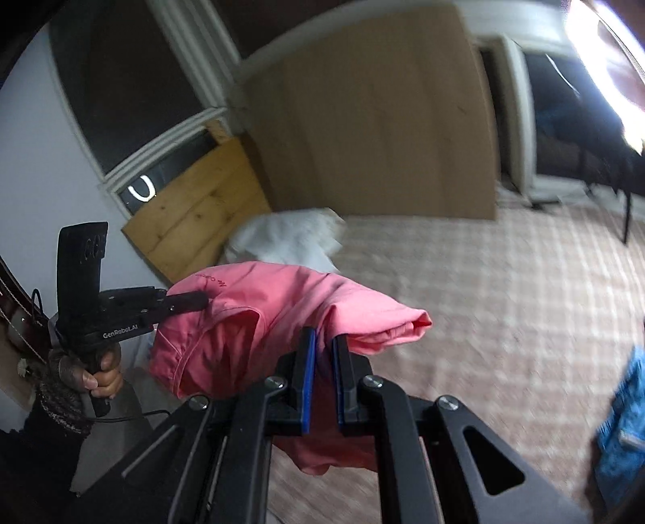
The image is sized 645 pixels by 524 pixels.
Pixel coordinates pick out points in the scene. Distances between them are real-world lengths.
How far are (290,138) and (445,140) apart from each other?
32.3 centimetres

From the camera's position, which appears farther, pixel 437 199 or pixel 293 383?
pixel 437 199

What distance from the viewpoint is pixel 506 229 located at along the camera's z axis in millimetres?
370

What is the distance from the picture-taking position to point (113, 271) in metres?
0.43

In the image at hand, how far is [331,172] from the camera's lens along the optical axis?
1.652 ft

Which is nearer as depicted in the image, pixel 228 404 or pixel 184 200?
pixel 228 404

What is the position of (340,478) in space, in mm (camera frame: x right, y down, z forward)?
(21, 244, 209)

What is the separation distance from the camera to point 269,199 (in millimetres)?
696

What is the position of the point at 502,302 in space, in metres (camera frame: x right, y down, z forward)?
(0.264, 0.050, 0.289)

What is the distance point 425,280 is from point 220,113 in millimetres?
699

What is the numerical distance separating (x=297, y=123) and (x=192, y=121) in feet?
1.18

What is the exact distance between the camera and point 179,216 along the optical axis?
53.7 centimetres

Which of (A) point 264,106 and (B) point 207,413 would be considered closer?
(B) point 207,413

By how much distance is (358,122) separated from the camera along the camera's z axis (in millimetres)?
395

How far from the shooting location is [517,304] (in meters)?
0.28

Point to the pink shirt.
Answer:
[282,306]

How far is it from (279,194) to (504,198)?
0.55 m

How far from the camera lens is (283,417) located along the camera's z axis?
0.06 metres
